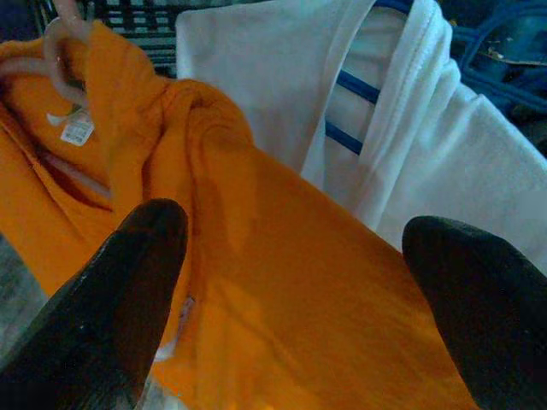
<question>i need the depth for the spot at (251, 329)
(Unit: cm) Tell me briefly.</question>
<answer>The camera is 12.9cm from the spot at (251, 329).</answer>
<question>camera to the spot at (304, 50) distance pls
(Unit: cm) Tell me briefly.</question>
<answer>The camera is 25.7cm from the spot at (304, 50).</answer>
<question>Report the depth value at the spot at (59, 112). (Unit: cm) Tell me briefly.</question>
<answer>About 15.3cm from the camera.</answer>
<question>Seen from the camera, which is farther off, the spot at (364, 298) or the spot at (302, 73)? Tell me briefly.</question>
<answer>That would be the spot at (302, 73).</answer>
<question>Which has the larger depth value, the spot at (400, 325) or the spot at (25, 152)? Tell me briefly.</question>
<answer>The more distant is the spot at (25, 152).</answer>
